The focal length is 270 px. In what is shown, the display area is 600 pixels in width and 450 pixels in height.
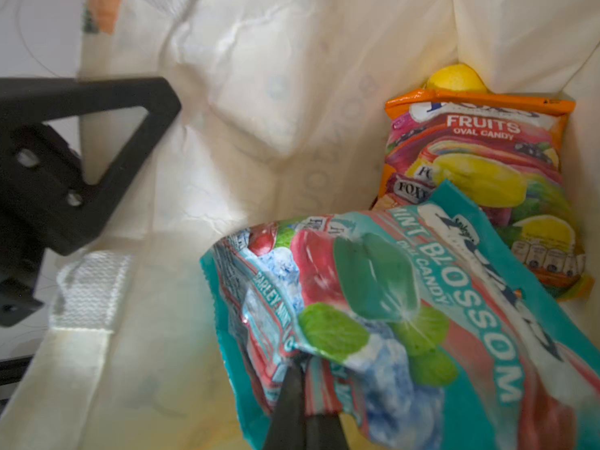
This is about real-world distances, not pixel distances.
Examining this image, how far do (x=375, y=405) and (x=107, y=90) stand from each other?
153 mm

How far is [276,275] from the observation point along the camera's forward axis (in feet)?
0.391

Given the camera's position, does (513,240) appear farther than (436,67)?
No

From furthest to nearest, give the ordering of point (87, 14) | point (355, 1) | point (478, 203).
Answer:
point (478, 203), point (355, 1), point (87, 14)

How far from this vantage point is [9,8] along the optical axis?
313mm

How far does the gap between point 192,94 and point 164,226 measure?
0.070 meters

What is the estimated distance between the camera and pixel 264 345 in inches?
4.26

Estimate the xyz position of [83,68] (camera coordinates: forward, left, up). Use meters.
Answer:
(0.115, 0.090, 0.061)

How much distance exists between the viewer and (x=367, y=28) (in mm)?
153

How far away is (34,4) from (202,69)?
370 millimetres

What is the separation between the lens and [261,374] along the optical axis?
106 mm

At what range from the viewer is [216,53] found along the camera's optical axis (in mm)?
126

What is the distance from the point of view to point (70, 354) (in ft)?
0.416

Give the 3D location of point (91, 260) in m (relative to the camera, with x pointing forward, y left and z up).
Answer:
(0.139, 0.105, -0.016)

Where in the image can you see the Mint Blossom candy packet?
(443, 316)

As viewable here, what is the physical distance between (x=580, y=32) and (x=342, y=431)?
0.771ft

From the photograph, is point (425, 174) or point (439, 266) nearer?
point (439, 266)

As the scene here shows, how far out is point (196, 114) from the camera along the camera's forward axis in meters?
0.143
